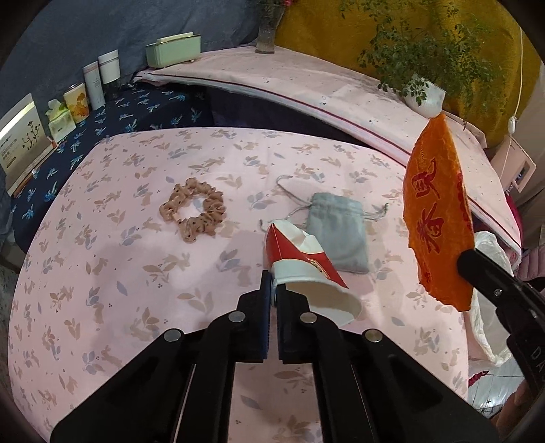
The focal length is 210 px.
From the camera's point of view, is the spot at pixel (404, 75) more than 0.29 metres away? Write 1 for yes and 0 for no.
1
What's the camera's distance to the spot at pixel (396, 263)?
Approx. 0.218 metres
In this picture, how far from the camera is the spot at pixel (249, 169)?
Approx. 0.283 metres
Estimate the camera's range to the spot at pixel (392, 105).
Approx. 0.505 metres
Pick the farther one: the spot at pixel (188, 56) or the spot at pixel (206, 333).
The spot at pixel (188, 56)
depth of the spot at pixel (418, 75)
Approx. 0.453 metres
